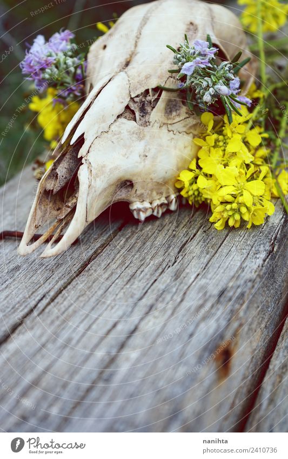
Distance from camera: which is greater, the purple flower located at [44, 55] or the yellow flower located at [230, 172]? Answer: the purple flower
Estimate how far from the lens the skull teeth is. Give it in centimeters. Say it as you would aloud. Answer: forty centimetres
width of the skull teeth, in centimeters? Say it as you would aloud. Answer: one centimetre
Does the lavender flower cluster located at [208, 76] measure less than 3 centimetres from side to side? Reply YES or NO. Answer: NO
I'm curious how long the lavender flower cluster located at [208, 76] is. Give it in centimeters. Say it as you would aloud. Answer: six centimetres
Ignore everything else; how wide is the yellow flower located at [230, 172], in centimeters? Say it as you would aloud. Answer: seven centimetres
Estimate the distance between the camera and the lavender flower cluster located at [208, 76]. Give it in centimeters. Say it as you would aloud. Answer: thirty-eight centimetres
